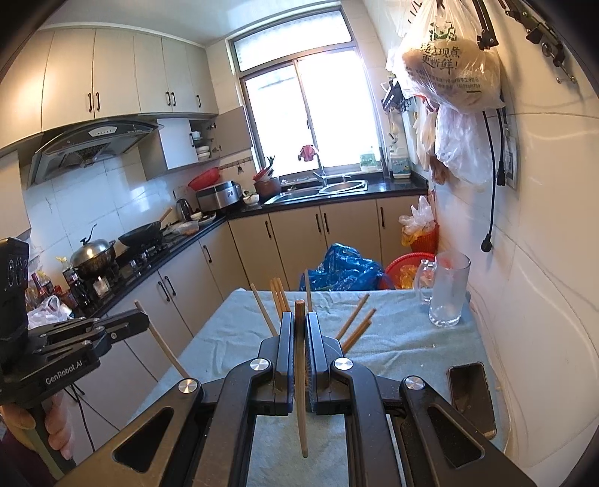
depth from camera for the surface at column 170, row 364
Tell me briefly.

1069 mm or so.

what is distance between the surface at column 246, row 70 and the surface at column 399, row 338
Answer in a sentence.

I get 2410 mm.

Please tell me whether the surface at column 280, row 443 or the surface at column 173, row 252 is farther from the camera. Answer in a sentence.

The surface at column 173, row 252 is further.

How far is the surface at column 173, row 252 from the surface at column 300, row 256? Tell me briefly.

Close to 870 mm.

